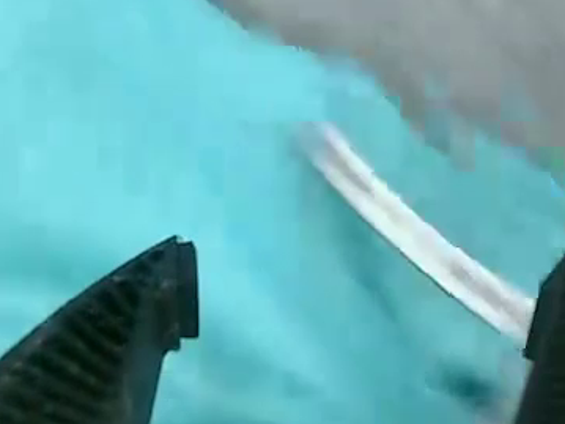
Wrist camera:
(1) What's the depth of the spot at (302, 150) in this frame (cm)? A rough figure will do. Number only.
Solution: 20
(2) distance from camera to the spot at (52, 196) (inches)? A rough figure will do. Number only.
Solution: 7
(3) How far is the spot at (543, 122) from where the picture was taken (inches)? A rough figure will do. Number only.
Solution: 8
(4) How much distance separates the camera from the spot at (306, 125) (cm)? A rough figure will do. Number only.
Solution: 20
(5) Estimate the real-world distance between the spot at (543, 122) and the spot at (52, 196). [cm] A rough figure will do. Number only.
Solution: 14
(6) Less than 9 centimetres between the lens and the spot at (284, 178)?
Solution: no
